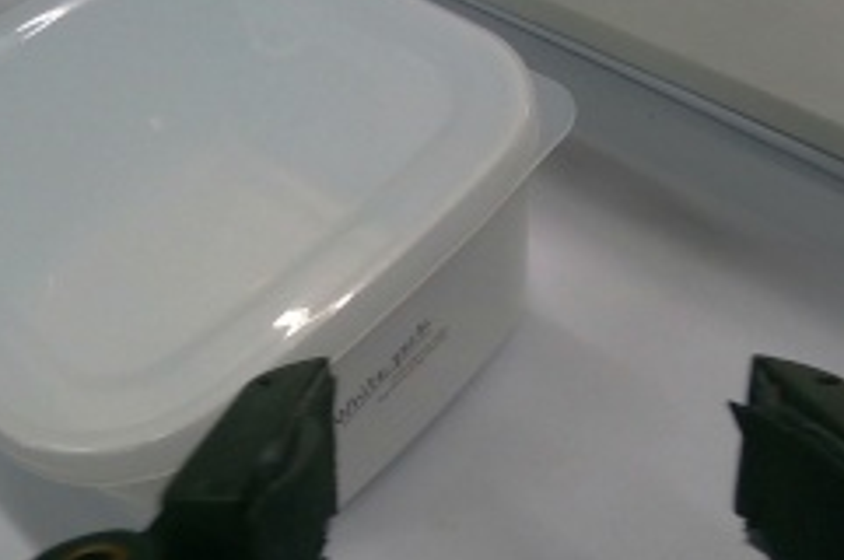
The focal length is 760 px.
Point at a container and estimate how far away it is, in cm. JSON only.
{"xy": [169, 194], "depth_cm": 13.1}
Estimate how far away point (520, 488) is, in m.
0.168
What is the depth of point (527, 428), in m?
0.175
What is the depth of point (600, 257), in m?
0.199
